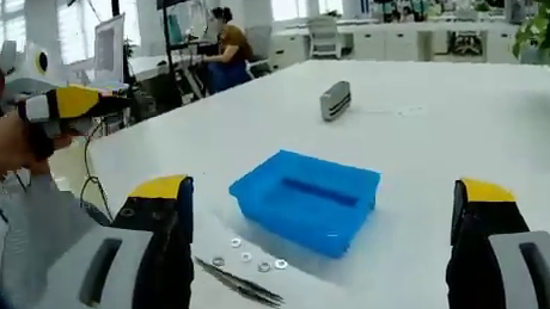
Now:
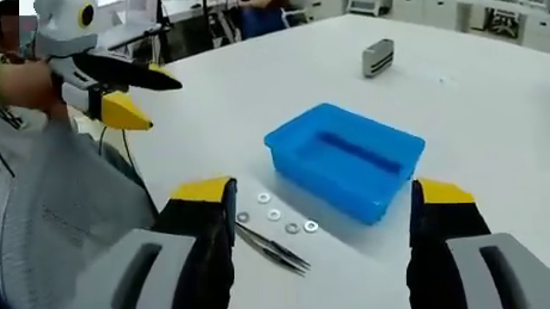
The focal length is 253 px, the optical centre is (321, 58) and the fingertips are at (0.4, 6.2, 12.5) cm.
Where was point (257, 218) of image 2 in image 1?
[231, 261]
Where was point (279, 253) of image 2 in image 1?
[253, 290]
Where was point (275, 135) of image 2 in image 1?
[239, 184]
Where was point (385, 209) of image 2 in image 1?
[349, 242]
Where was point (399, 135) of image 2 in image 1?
[356, 172]
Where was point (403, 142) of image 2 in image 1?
[360, 178]
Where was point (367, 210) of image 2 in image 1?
[332, 244]
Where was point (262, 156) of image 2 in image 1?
[230, 206]
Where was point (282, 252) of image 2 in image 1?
[256, 288]
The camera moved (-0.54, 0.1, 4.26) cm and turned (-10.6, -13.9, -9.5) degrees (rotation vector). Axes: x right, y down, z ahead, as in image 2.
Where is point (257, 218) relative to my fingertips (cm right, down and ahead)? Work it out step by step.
In image 1: (231, 261)
Lens distortion: too large to triangulate
Depth by eye ≈ 23.1 cm
Right of the camera ≈ -7.0 cm
Down from the camera ≈ 17.7 cm
Offset = (right, down, depth) - fingertips = (-7.0, 17.7, 23.1) - (0.4, 6.2, 12.5) = (-7.4, 11.5, 10.6) cm
Would closing now pinch that exact spot? no
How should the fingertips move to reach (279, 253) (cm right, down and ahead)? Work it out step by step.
In image 1: (253, 290)
Lens distortion: too large to triangulate
Depth by eye ≈ 19.1 cm
Right of the camera ≈ -4.2 cm
Down from the camera ≈ 19.2 cm
Offset = (right, down, depth) - fingertips = (-4.2, 19.2, 19.1) - (0.4, 6.2, 12.5) = (-4.6, 13.0, 6.6) cm
Would closing now pinch that exact spot? no
